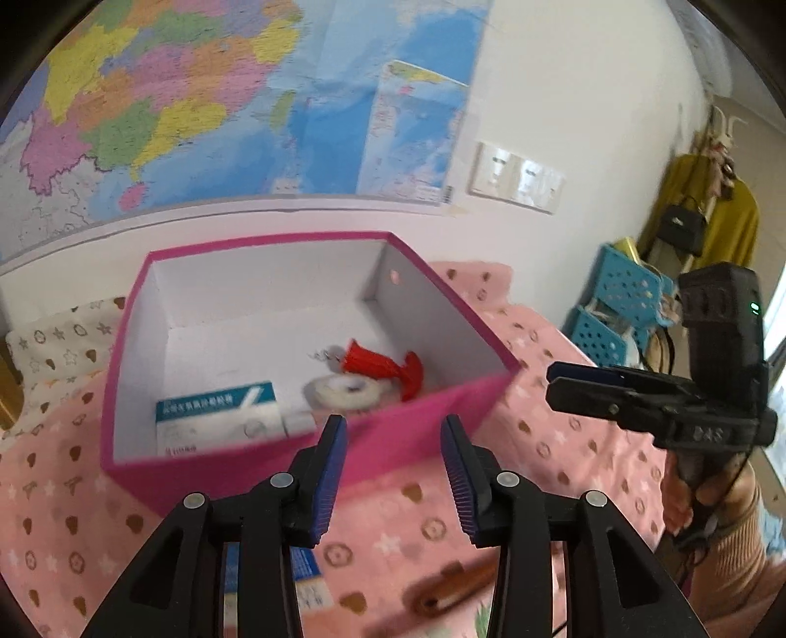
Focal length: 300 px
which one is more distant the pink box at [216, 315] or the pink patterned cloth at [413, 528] That would be the pink box.
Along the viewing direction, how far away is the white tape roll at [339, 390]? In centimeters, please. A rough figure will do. About 26cm.
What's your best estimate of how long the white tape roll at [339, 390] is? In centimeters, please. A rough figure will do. 6cm.
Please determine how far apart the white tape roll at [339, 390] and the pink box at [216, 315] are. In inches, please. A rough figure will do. It's about 8in.
